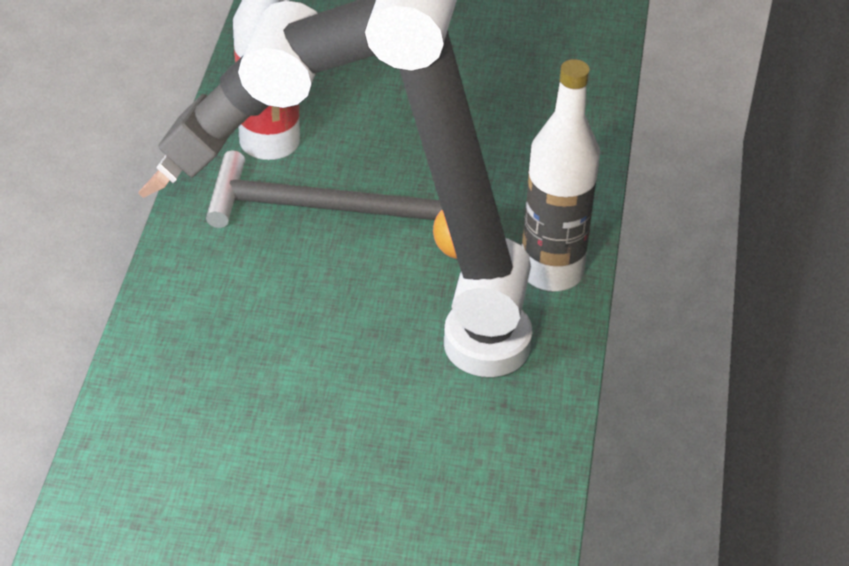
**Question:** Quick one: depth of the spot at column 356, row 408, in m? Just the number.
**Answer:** 2.0

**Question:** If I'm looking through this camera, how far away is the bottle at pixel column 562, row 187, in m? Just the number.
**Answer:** 2.0

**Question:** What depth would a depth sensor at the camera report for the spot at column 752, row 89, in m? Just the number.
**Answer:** 3.6

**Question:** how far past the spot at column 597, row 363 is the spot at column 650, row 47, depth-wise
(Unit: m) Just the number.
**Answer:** 1.6

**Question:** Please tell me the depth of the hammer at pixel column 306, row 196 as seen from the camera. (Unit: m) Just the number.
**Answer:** 2.2

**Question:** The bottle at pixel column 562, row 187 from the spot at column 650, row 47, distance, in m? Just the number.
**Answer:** 1.7

